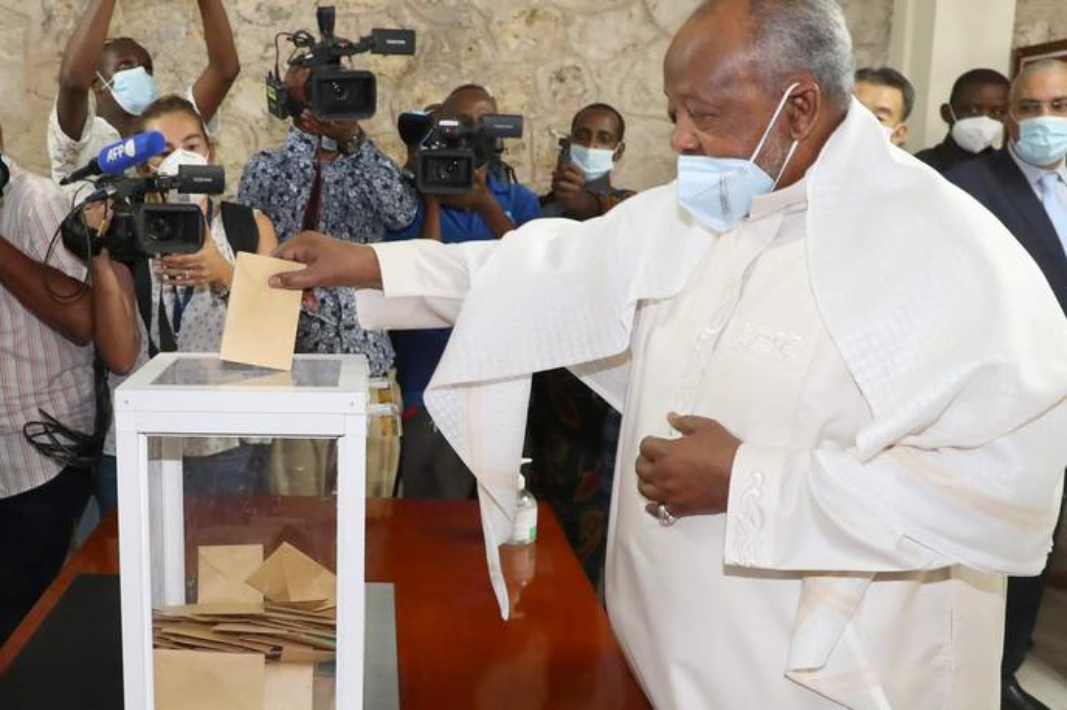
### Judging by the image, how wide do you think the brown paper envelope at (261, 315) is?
0.3 feet

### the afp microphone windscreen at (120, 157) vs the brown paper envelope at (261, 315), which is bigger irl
the afp microphone windscreen

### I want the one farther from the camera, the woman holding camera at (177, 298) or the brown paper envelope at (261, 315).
the woman holding camera

